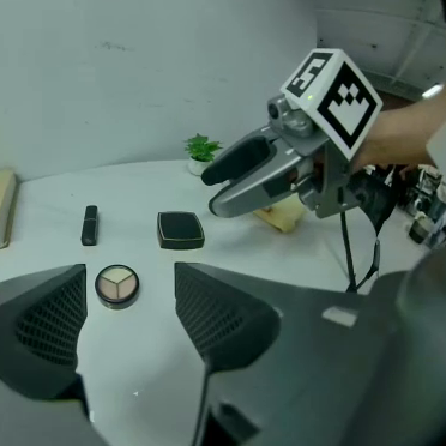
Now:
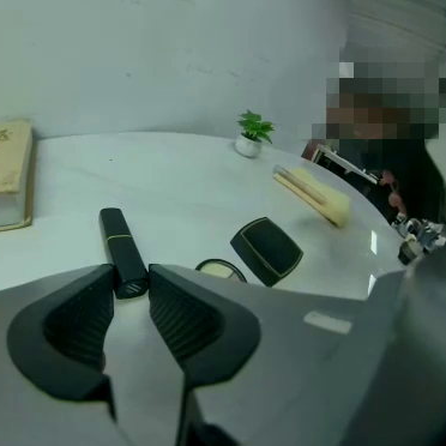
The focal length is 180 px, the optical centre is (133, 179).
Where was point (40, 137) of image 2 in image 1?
[22, 180]
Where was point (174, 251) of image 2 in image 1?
[100, 260]
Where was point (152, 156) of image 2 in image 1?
[107, 188]
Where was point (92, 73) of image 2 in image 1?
[56, 126]
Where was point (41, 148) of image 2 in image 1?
[22, 189]
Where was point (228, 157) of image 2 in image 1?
[181, 177]
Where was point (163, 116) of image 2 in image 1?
[124, 150]
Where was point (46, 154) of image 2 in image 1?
[25, 193]
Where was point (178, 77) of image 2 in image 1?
[131, 115]
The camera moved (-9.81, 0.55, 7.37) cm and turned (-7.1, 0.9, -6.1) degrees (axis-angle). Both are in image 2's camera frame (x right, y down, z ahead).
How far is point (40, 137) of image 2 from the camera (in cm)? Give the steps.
In image 1: (22, 180)
Lens distortion: too large to triangulate
Depth ≈ 33.2 cm
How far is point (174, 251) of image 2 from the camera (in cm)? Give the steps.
In image 1: (100, 260)
Lens distortion: too large to triangulate
Depth ≈ 16.6 cm
